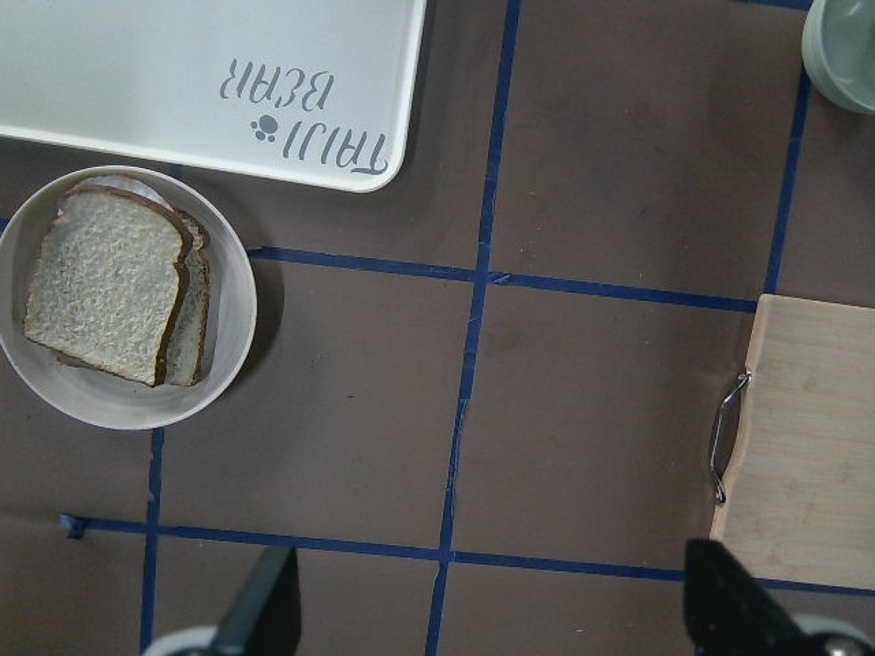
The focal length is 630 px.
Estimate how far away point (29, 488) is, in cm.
51.8
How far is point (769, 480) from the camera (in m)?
0.53
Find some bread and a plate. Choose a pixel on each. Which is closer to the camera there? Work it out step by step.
Bread: pixel (111, 276), depth ≈ 45.5 cm
Plate: pixel (96, 397), depth ≈ 50.1 cm
Comparison: 45.5 < 50.1
Closer to the camera: bread
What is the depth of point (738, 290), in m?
0.52
